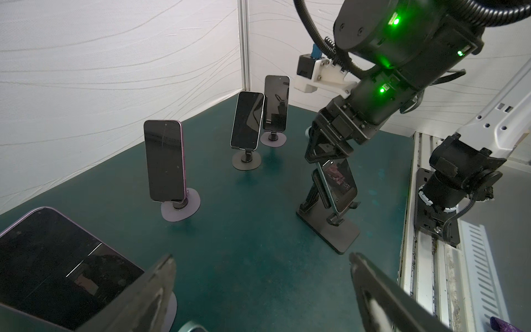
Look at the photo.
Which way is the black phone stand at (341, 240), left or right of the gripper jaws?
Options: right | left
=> right
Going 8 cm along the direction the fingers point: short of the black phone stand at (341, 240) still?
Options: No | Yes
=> Yes
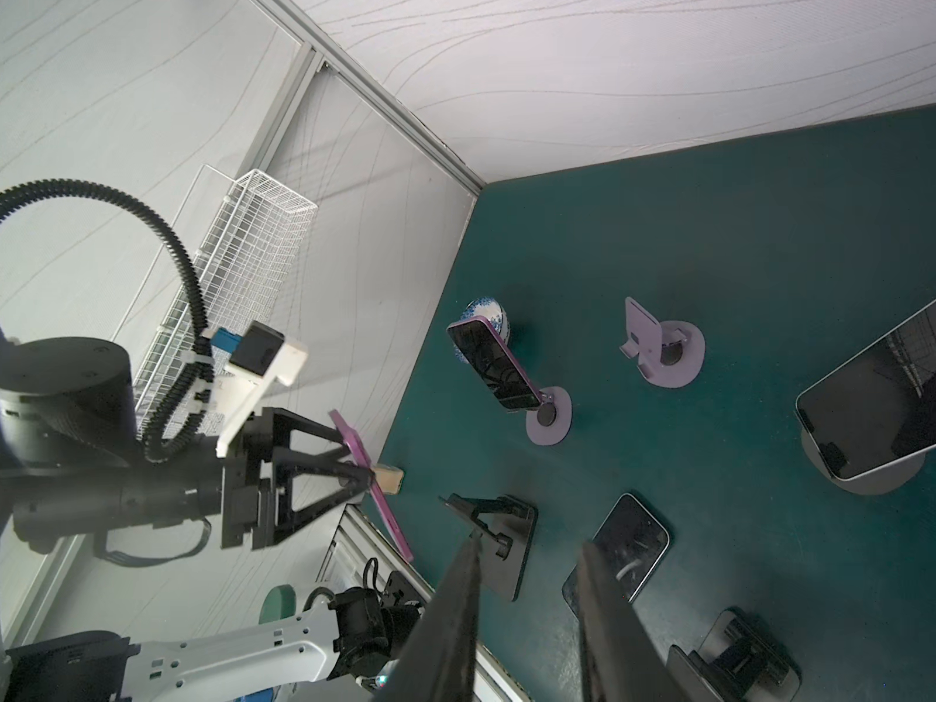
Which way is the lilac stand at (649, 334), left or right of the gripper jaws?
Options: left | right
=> right
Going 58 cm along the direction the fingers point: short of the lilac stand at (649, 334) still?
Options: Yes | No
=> No
